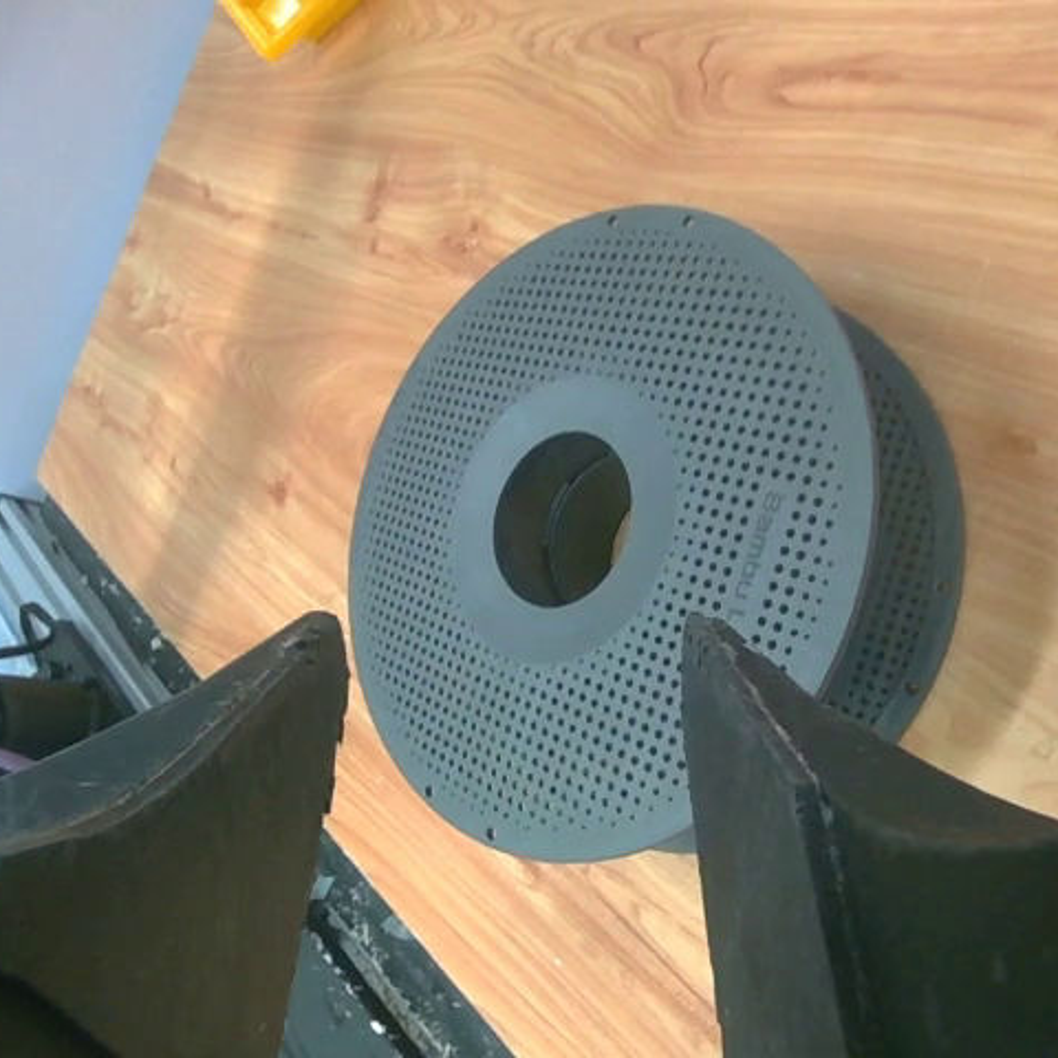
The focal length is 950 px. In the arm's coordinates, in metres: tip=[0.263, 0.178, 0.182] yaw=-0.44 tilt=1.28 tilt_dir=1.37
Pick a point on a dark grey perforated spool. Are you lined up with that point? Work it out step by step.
Dark grey perforated spool: at (642, 364)
Going straight down, the gripper lands at: (896, 727)
Gap right in the image ≈ -0.037 m
Gap up in the image ≈ 0.101 m
Image right, in the arm's axes = (cos(yaw), sin(yaw)) = (cos(-0.44), sin(-0.44)) = (0.905, -0.426)
Image up, in the arm's axes = (-sin(yaw), cos(yaw)) = (0.426, 0.905)
Move = gap right * image right + gap up * image up = -0.037 * (0.905, -0.426) + 0.101 * (0.426, 0.905) = (0.010, 0.107) m
New position = tip + move = (0.263, 0.178) + (0.010, 0.107) = (0.273, 0.285) m
Distance to move = sqrt(0.010^2 + 0.107^2) = 0.107 m
Lined up (within 0.02 m)? 0.107 >= 0.02, so no
